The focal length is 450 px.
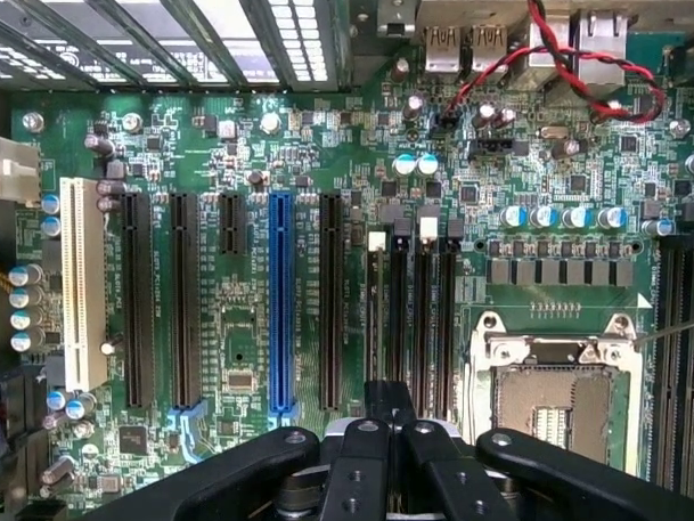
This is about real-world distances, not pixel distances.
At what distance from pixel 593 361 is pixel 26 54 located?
0.246 m

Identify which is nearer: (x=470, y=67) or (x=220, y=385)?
(x=470, y=67)

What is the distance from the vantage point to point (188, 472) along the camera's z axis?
0.088m

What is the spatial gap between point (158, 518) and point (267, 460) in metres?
0.025

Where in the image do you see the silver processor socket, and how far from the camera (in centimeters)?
[554,392], 19.0 centimeters

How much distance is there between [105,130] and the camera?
19.0 centimetres

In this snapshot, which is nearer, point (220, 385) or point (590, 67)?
point (590, 67)

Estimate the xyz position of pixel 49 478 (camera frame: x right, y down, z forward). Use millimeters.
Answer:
(-125, 92, 186)

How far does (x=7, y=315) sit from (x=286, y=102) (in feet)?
0.494

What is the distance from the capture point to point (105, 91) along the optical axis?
191 millimetres

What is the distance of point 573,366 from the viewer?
0.616 ft

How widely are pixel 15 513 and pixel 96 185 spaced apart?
14.7 cm

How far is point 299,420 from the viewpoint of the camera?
19.4 cm

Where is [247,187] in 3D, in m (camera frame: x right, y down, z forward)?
(-0.042, -0.031, 0.191)

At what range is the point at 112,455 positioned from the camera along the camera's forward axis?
196 mm

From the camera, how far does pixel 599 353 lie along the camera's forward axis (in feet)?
0.621

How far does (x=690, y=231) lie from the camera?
0.187 m
